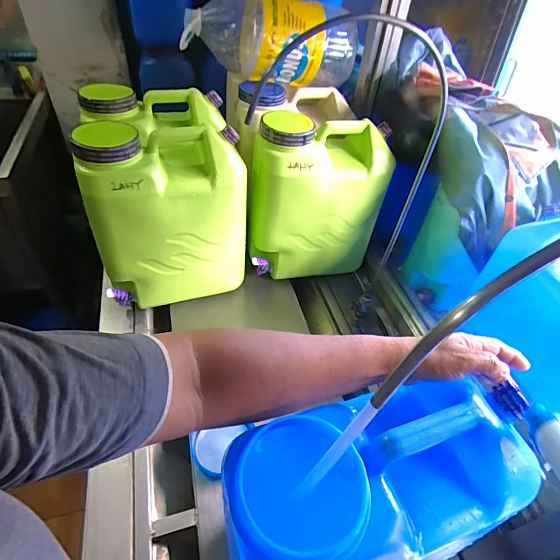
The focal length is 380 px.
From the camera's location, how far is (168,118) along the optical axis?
1028 millimetres

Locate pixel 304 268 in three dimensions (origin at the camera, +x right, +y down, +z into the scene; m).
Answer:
(0.069, -0.034, 1.078)

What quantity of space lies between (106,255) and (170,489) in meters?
0.503

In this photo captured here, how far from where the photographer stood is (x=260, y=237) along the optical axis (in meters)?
1.000

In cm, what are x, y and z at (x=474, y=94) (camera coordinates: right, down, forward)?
(43.3, -41.5, 83.4)

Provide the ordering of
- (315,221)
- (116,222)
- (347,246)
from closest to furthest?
(116,222)
(315,221)
(347,246)

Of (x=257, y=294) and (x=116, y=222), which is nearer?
(x=116, y=222)

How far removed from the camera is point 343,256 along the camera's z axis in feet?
3.531

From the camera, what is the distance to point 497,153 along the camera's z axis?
2.531ft

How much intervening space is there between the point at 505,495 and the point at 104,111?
3.401 ft

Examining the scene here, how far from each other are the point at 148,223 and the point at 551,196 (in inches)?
33.63

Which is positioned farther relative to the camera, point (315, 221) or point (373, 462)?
point (315, 221)

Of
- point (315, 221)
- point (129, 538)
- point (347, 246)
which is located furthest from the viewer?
point (347, 246)

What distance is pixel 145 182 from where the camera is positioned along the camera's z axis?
74.1 cm

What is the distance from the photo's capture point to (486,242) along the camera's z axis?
0.840 meters

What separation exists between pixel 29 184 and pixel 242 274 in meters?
0.956

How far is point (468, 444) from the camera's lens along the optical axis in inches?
15.02

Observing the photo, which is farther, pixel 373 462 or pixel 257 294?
pixel 257 294

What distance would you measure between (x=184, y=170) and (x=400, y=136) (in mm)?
609

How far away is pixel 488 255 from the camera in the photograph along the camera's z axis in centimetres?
85.2

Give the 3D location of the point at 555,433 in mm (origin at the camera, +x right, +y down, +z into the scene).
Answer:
(243, 135, 333)

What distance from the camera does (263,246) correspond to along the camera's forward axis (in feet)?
3.326

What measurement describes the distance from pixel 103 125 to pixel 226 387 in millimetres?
676
